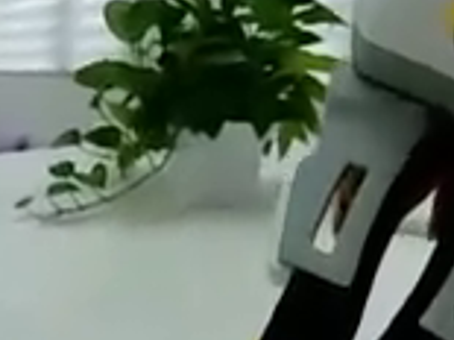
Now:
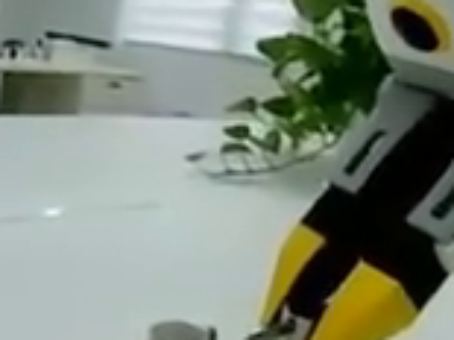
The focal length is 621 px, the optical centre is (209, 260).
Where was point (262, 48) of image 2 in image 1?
[80, 77]
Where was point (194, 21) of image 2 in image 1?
[23, 44]
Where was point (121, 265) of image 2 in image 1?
out of view
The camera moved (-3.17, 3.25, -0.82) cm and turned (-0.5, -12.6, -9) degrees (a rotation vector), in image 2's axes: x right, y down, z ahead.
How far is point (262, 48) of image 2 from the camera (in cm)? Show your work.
In image 1: (80, 77)
Lens distortion: too large to triangulate
Depth by eye ≈ 93.5 cm
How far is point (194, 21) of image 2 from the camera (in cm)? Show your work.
In image 1: (23, 44)
Lens distortion: too large to triangulate
Depth by eye ≈ 381.6 cm
